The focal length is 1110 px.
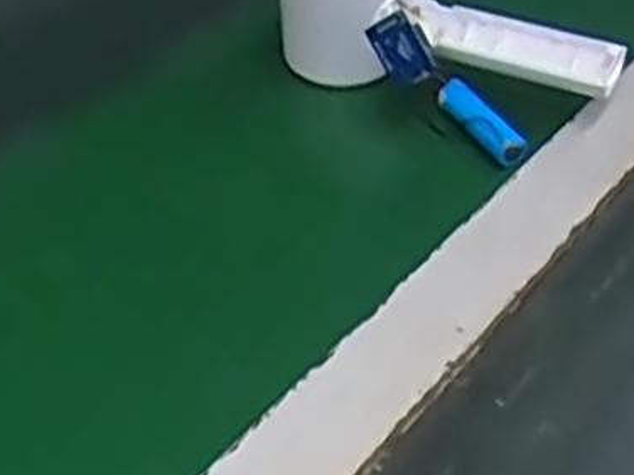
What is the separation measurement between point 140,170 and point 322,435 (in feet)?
0.813

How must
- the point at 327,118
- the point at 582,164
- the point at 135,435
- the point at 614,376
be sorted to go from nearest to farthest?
the point at 614,376
the point at 582,164
the point at 327,118
the point at 135,435

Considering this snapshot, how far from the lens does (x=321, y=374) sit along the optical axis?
0.371 meters

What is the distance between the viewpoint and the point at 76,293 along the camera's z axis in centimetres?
57.3

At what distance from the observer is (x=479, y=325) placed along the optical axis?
0.387m

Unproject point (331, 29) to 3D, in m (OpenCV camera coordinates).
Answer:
(0.006, -0.093, 0.495)

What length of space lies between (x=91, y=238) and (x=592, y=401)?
0.297m

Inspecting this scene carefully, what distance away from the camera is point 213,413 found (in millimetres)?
562

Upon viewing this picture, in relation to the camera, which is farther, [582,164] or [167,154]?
[167,154]

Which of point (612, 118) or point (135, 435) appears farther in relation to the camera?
point (135, 435)

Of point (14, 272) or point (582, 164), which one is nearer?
point (582, 164)

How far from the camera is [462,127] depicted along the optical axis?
477mm

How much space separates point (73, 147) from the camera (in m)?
0.582

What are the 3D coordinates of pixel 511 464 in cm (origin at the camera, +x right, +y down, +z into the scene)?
(6.0, 7.0, 34.4)

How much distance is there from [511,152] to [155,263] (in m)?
0.197

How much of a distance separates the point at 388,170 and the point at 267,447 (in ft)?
0.619

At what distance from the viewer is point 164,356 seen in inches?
22.21

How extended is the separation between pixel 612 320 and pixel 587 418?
4.6 centimetres

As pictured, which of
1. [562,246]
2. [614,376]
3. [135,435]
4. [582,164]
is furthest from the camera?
[135,435]

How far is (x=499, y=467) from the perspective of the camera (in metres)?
0.341

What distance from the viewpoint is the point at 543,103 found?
467mm

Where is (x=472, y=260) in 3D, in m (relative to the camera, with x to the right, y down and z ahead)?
(0.058, 0.009, 0.412)
